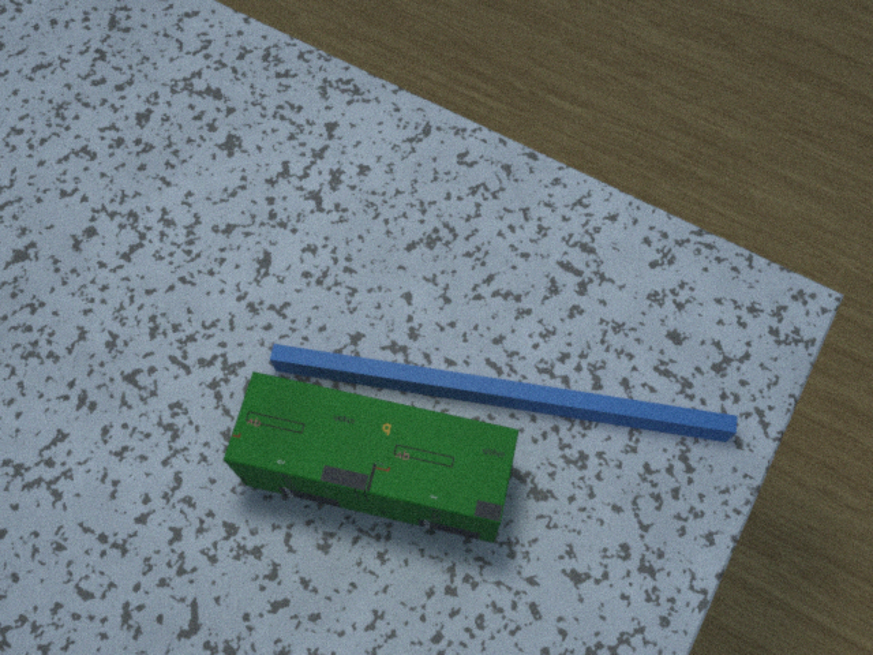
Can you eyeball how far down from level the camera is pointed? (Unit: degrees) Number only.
67
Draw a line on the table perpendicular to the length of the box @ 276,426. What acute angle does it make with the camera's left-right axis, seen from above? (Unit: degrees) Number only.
77
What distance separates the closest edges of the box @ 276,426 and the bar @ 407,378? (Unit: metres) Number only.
0.023
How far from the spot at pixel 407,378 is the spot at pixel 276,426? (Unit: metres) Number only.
0.092
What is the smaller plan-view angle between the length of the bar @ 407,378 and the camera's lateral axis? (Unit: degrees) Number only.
9
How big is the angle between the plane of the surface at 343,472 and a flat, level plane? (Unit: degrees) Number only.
0
